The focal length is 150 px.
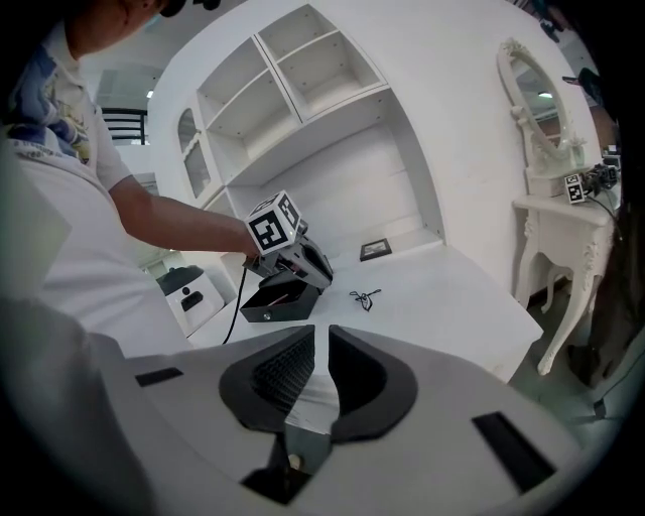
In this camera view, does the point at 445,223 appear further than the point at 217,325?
No

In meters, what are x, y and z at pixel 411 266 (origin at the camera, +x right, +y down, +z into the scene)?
(0.242, 0.034, 0.385)

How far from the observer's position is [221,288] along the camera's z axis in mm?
1205

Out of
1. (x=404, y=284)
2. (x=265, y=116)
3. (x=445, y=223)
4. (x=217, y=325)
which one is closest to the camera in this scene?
(x=404, y=284)

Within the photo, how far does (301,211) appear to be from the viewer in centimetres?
74.7

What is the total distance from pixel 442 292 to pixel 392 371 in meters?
0.29

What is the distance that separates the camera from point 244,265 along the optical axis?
301 millimetres

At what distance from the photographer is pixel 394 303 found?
0.946 ft

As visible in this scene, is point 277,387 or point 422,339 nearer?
point 277,387

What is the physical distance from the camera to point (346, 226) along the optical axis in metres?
0.71

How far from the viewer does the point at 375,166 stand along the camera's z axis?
58.3cm

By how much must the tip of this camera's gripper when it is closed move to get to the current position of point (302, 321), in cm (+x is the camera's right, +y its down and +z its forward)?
(-4.4, 11.5, 25.0)

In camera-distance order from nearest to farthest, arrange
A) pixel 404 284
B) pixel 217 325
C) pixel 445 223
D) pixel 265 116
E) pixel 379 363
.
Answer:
pixel 379 363, pixel 404 284, pixel 445 223, pixel 217 325, pixel 265 116

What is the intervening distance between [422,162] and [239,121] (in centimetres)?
81.7

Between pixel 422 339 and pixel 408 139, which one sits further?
pixel 408 139

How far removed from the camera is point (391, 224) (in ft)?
2.10

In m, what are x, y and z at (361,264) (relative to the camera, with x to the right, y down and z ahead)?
(0.133, 0.037, 0.527)

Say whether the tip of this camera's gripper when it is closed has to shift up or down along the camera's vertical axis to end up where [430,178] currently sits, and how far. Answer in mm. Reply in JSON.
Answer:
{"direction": "up", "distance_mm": 268}

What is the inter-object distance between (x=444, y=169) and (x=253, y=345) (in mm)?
775

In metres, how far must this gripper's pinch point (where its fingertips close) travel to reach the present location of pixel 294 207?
0.22

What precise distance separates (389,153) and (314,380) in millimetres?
775

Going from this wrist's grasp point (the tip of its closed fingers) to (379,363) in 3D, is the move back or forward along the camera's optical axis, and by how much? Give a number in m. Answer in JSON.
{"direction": "back", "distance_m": 0.049}

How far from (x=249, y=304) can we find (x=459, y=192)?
928 millimetres

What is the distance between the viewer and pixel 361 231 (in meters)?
0.70

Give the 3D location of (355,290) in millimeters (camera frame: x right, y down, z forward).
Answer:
(84, 98, 395)

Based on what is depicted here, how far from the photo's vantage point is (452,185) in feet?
1.62

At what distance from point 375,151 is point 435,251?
1.548 ft
